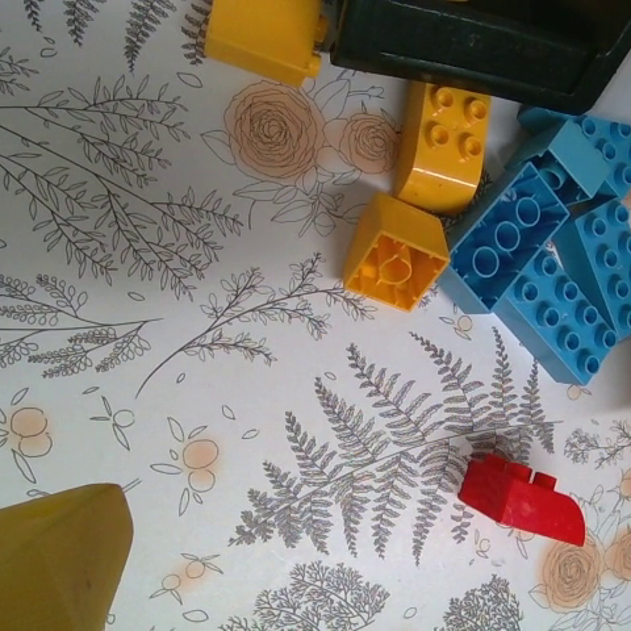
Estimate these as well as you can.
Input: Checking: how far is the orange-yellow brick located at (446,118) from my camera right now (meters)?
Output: 0.212 meters
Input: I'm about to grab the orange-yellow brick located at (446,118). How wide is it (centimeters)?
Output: 3.4 centimeters
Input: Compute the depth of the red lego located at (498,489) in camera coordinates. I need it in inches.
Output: 8.4 inches
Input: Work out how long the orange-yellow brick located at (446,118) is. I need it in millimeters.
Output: 50 millimeters
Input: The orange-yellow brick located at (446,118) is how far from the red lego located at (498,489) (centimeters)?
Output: 15.6 centimeters
